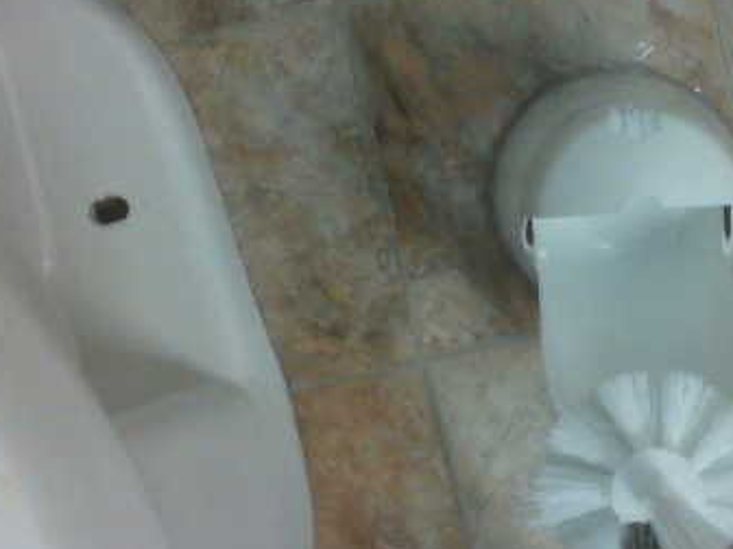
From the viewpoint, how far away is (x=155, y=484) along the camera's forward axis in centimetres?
61.8

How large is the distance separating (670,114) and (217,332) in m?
0.289

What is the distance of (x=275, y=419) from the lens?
0.722 m

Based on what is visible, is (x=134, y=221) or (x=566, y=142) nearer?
(x=566, y=142)

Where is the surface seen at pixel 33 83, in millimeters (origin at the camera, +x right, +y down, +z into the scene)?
(-177, -103, 725)

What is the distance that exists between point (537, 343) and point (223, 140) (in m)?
0.205

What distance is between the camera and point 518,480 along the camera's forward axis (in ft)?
2.376

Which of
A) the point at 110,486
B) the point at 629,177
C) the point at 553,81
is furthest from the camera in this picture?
the point at 553,81

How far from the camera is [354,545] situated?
742mm

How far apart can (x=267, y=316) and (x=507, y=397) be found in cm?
13.8

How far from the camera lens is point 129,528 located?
402 millimetres

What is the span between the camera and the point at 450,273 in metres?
0.721

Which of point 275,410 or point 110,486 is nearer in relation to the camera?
point 110,486

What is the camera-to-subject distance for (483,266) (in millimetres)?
718

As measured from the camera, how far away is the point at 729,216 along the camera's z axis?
630mm

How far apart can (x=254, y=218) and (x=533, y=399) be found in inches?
7.16

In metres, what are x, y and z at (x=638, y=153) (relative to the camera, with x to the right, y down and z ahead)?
(0.110, -0.049, 0.527)

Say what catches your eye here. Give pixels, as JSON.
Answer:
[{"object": "brush", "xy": [657, 476]}]
